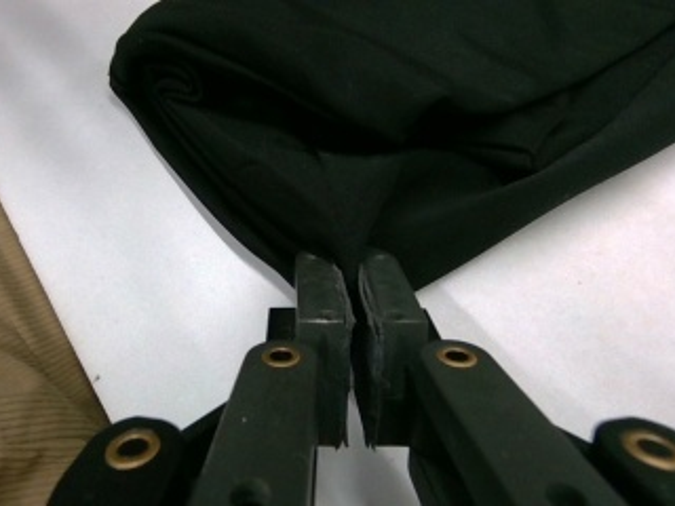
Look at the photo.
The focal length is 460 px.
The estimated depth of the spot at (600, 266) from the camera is 12.3cm.
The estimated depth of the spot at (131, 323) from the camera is 11.1cm.
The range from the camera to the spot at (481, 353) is 6.8cm.
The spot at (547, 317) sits 11.6cm from the camera.
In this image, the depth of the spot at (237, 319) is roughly 10.2cm.
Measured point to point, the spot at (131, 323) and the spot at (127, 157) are 5.3cm apart.
